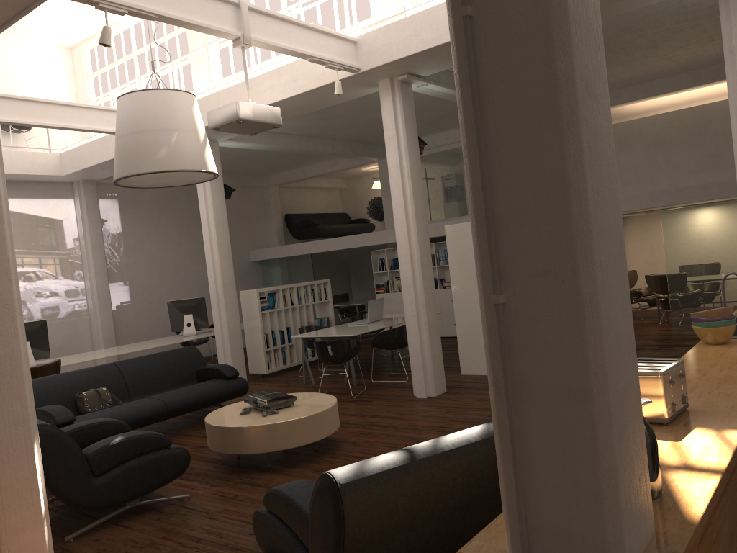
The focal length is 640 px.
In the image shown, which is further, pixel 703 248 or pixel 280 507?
pixel 703 248

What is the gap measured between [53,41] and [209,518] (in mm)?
13825

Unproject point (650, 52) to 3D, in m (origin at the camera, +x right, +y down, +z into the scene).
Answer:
(5.03, -3.98, 11.36)

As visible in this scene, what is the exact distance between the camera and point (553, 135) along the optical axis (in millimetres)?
1973

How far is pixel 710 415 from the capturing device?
354cm

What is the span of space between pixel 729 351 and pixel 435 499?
10.0 ft

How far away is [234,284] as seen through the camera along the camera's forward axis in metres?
13.1

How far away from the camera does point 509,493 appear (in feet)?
7.14

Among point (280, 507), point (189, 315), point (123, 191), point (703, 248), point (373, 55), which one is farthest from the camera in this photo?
point (123, 191)

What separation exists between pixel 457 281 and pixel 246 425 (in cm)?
543

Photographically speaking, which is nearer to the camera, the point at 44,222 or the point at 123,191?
the point at 44,222

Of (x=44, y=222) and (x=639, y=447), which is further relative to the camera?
(x=44, y=222)

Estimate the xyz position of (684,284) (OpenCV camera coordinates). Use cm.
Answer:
(643, 15, 1301)

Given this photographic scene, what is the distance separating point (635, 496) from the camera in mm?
2111

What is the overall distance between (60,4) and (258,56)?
466 centimetres

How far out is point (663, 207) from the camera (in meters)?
13.0

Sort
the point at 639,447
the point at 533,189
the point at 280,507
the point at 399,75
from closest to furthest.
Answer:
the point at 533,189 < the point at 639,447 < the point at 280,507 < the point at 399,75

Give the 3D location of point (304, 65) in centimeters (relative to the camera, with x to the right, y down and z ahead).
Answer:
(-99, -330, 996)

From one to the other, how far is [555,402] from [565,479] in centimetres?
25

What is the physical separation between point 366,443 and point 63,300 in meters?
10.6

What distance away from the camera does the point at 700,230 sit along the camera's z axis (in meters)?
12.7

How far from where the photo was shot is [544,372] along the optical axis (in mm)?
2061

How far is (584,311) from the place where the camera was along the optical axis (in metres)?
1.97
